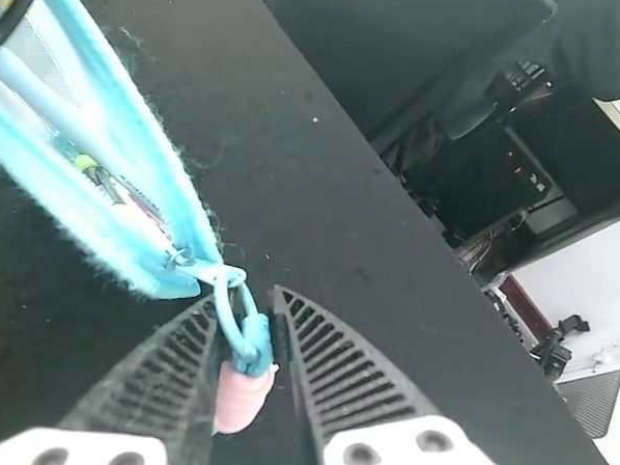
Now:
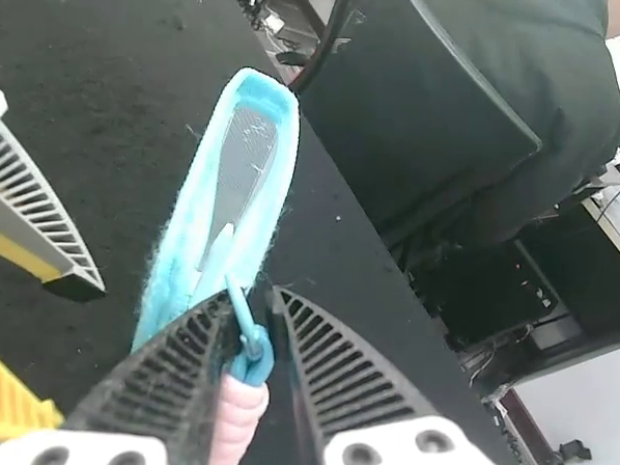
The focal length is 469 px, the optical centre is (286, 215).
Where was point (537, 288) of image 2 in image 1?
[531, 173]
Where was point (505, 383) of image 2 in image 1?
[503, 271]
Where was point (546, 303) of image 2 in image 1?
[541, 188]
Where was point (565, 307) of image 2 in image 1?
[559, 190]
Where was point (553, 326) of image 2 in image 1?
[547, 209]
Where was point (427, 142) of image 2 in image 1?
[408, 24]
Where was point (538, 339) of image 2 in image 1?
[533, 225]
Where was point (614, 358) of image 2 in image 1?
[610, 233]
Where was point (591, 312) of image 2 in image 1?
[586, 191]
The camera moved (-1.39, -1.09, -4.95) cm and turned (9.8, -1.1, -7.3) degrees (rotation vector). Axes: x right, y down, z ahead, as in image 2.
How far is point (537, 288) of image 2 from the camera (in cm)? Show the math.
Match in image 1: (531, 173)
Lens distortion: small
Without the rotation = (531, 173) rotated by (-9.8, 1.1, 7.3) degrees = (542, 286)
Disparity in x = 542 - 537 = 5 px, too small to triangulate
Depth ≈ 128.0 cm
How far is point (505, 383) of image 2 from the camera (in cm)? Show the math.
Match in image 1: (503, 271)
Lens distortion: small
Without the rotation = (503, 271) rotated by (-9.8, 1.1, 7.3) degrees = (509, 385)
Disparity in x = 509 - 505 = 4 px, too small to triangulate
Depth ≈ 142.5 cm
